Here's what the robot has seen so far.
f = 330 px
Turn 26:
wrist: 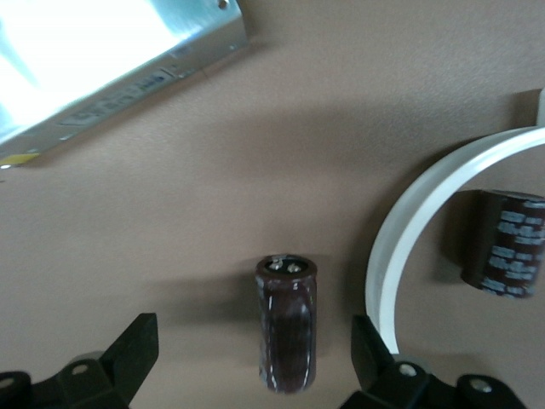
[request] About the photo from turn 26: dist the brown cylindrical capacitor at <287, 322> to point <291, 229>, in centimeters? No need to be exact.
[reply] 5 cm.
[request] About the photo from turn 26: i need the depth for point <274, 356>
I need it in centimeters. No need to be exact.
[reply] 16 cm.
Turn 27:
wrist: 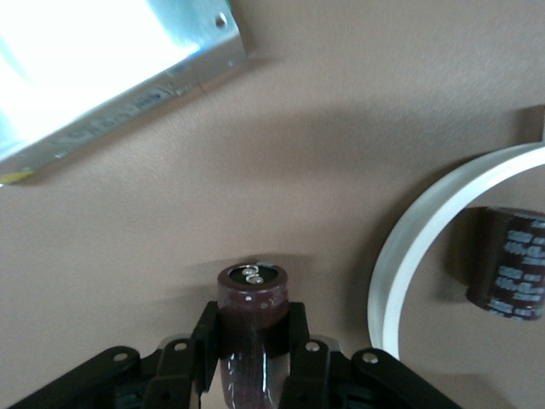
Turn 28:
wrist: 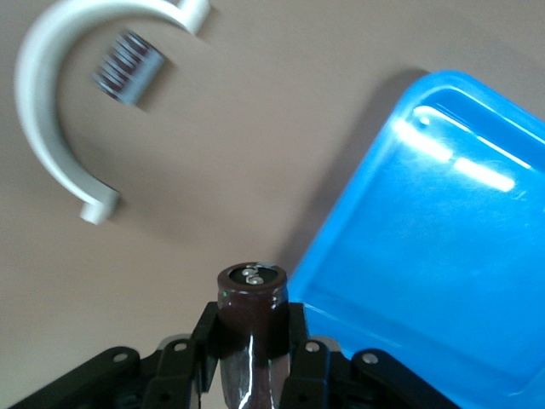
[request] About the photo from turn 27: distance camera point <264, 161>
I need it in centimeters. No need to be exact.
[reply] 16 cm.
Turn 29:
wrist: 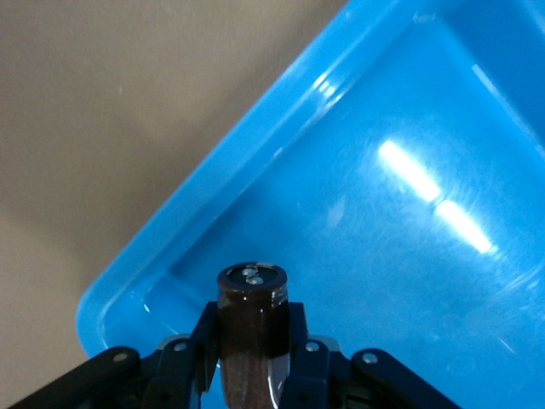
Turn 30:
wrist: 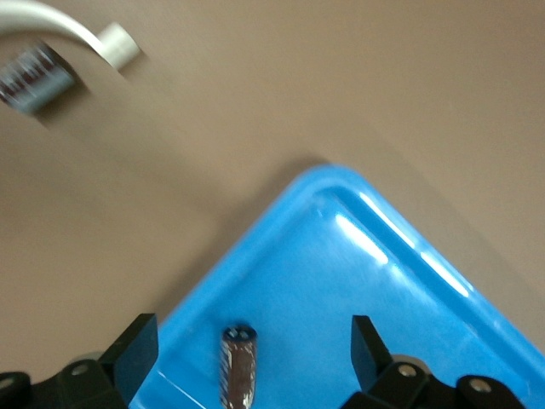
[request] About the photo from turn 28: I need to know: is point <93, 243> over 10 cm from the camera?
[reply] Yes.
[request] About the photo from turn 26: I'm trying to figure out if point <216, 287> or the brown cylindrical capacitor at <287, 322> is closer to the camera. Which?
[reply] The brown cylindrical capacitor at <287, 322>.
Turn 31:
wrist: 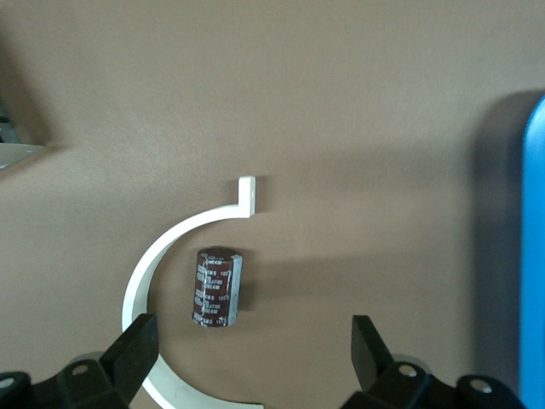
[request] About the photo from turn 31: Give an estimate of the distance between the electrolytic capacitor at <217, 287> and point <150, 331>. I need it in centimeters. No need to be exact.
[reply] 7 cm.
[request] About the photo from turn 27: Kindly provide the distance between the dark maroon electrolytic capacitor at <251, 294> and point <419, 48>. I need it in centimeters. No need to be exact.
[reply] 13 cm.
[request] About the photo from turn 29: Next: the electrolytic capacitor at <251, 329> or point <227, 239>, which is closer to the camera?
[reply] The electrolytic capacitor at <251, 329>.
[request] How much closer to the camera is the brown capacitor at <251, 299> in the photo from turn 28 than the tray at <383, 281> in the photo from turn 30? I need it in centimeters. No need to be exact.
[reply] 15 cm.
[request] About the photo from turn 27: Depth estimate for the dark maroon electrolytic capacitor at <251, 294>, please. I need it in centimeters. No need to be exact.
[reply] 13 cm.
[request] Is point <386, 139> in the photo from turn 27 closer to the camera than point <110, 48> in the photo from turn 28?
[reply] Yes.
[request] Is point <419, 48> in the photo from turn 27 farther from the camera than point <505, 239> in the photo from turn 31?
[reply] No.
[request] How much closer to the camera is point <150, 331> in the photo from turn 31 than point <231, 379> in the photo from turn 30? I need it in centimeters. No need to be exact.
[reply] 12 cm.
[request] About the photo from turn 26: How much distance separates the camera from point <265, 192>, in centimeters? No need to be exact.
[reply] 17 cm.
